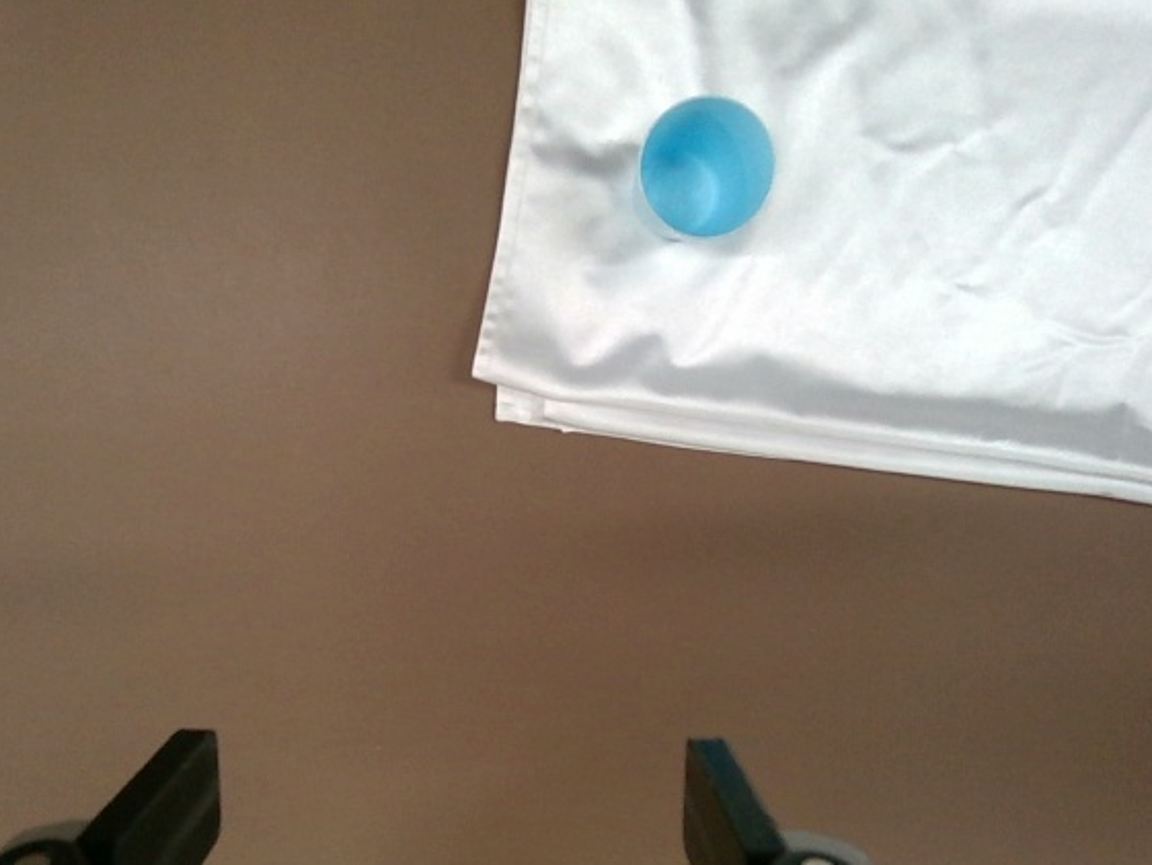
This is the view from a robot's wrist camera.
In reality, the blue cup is 8.1 centimetres wide.
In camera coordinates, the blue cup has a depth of 50.2 centimetres.
